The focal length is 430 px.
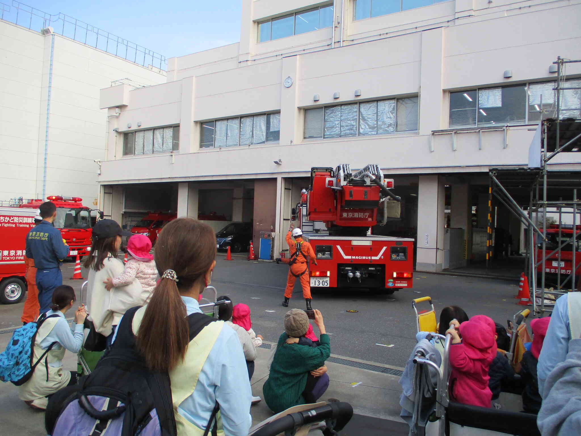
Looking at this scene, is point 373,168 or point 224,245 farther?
point 224,245

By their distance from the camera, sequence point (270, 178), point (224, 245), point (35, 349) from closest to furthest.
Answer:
point (35, 349) < point (270, 178) < point (224, 245)

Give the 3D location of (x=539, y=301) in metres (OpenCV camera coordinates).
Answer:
(5.77, 1.94, 9.88)

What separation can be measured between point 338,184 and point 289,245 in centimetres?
258

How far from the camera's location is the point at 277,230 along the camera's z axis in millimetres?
20297

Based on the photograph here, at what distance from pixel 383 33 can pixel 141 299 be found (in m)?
21.4

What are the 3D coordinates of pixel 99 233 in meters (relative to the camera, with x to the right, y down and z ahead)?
(-1.73, 0.14, 3.86)

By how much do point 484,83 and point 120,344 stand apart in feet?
55.9

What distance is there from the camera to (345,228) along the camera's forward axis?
1187 centimetres

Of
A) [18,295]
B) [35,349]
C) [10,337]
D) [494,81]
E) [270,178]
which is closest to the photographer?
[35,349]

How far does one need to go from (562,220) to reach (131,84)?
33.9 metres

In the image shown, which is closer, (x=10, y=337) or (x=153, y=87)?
(x=10, y=337)

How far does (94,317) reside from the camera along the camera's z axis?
3604 millimetres

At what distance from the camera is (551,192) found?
12.5 metres

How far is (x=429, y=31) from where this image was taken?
16.7 m

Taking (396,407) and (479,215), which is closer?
(396,407)

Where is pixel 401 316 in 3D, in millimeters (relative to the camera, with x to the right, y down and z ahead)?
(2285, 2033, 8797)

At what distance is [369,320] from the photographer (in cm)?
841

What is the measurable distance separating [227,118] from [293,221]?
947cm

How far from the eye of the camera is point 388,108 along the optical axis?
18.0 metres

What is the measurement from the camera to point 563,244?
27.9 feet

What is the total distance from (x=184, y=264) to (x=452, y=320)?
299cm

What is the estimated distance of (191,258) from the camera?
1.74 m
